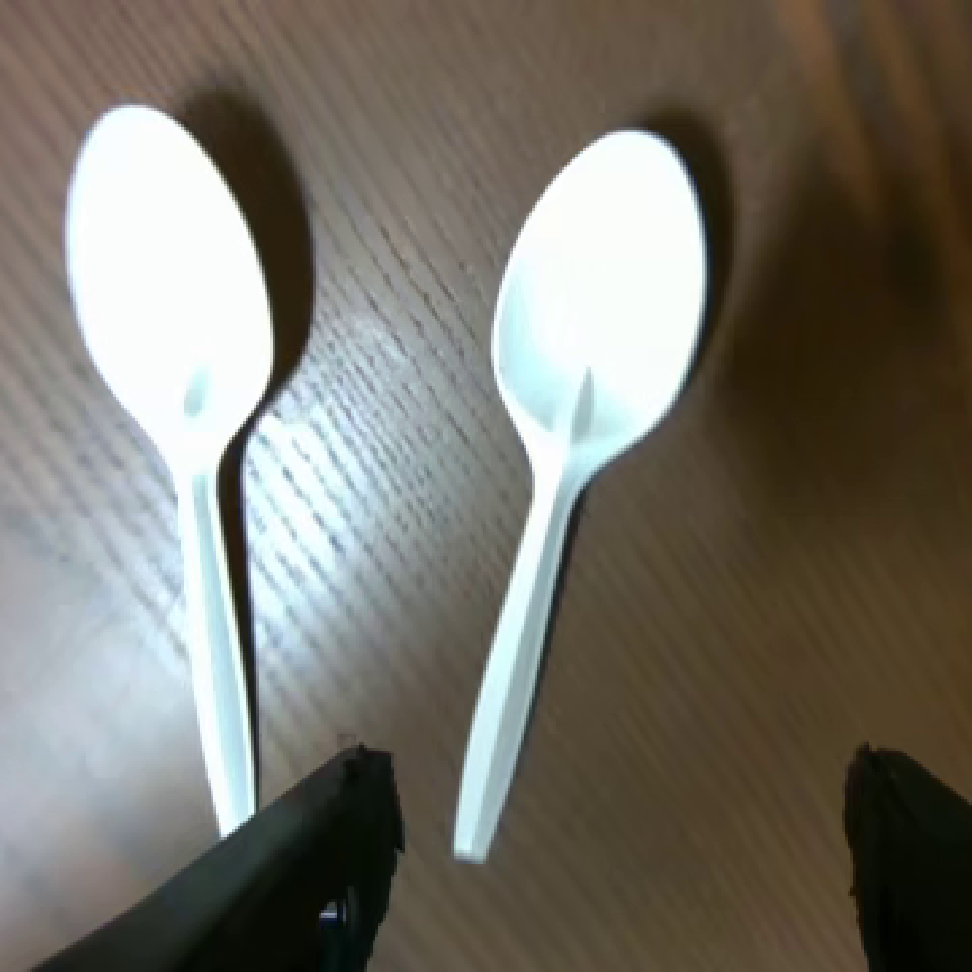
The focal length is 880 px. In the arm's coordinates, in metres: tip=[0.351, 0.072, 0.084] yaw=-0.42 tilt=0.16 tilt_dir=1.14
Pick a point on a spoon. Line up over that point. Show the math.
Spoon: at (600, 298)
Where the gripper would land: (608, 517)
Gap right in the picture ≈ -0.001 m
Gap up in the picture ≈ 0.047 m
Picture right, in the arm's axes = (cos(yaw), sin(yaw)) = (cos(-0.42), sin(-0.42)) = (0.913, -0.408)
Picture up, in the arm's axes = (-sin(yaw), cos(yaw)) = (0.408, 0.913)
Move = gap right × picture right + gap up × picture up = -0.001 × (0.913, -0.408) + 0.047 × (0.408, 0.913) = (0.018, 0.043) m
Goal = tip + move = (0.351, 0.072) + (0.018, 0.043) = (0.369, 0.115) m
Distance to move = √(0.018² + 0.043²) = 0.047 m
Lined up before moving (within 0.02 m)? 0.047 ≥ 0.02, so no
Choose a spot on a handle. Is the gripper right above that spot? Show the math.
Handle: at (517, 646)
Where the gripper would land: (608, 517)
Gap right in the picture ≈ -0.020 m
Gap up in the picture ≈ -0.030 m
Picture right, in the arm's axes = (cos(yaw), sin(yaw)) = (cos(-0.42), sin(-0.42)) = (0.913, -0.408)
Picture up, in the arm's axes = (-sin(yaw), cos(yaw)) = (0.408, 0.913)
Move = gap right × picture right + gap up × picture up = -0.020 × (0.913, -0.408) + (-0.030) × (0.408, 0.913) = (-0.030, -0.019) m
Goal = tip + move = (0.351, 0.072) + (-0.030, -0.019) = (0.321, 0.053) m
Distance to move = √((-0.030)² + (-0.019)²) = 0.036 m
Lined up (within 0.02 m)? 0.036 ≥ 0.02, so no
